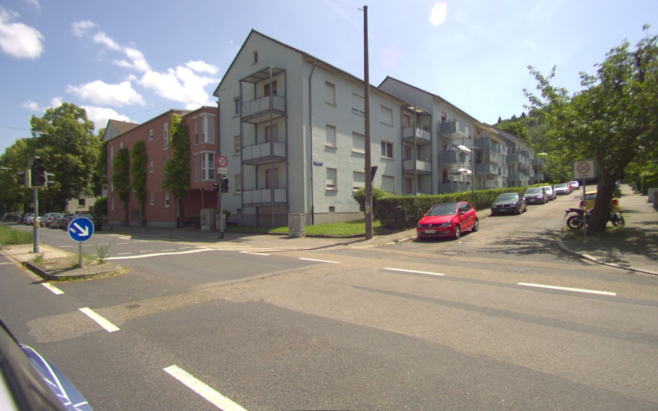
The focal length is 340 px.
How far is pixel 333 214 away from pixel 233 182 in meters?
8.00

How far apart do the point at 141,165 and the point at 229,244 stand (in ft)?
62.7

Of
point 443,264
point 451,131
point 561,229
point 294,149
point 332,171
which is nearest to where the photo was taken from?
point 443,264

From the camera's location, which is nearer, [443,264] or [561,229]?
[443,264]

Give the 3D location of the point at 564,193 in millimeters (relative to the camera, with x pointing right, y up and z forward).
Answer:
(30798, 1374, 43689)

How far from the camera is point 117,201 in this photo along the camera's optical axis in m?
35.7

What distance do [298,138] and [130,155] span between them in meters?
21.4

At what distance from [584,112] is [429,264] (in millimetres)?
8462

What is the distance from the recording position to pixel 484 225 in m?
18.5

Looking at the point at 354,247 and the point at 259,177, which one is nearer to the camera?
the point at 354,247

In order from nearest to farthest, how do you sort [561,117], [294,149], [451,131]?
[561,117] < [294,149] < [451,131]

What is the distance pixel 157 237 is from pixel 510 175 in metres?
51.3

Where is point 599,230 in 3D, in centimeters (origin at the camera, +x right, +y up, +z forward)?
(1029, -94, 1276)

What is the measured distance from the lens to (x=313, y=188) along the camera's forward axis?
2101 cm

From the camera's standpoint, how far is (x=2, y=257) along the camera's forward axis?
1206 centimetres

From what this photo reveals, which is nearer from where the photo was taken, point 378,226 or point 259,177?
point 378,226

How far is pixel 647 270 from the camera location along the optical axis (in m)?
7.69

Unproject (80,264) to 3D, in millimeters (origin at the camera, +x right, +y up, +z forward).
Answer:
(-6220, -1502, 8739)

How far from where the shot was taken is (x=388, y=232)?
16.3 m

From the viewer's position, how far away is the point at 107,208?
3789cm

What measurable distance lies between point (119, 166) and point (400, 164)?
26.5 metres

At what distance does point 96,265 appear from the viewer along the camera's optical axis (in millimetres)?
8827

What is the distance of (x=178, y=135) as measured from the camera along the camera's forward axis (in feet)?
88.6
